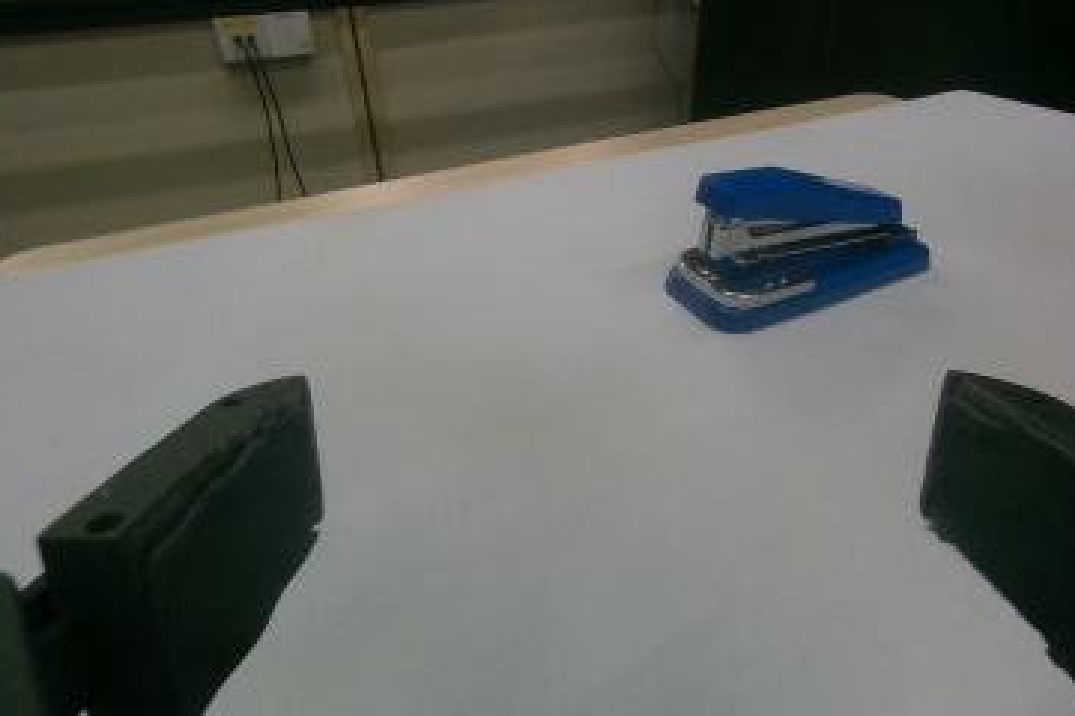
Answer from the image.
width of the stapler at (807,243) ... 66 mm
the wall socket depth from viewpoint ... 1256 mm
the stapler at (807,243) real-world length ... 115 mm
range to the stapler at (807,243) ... 302 mm
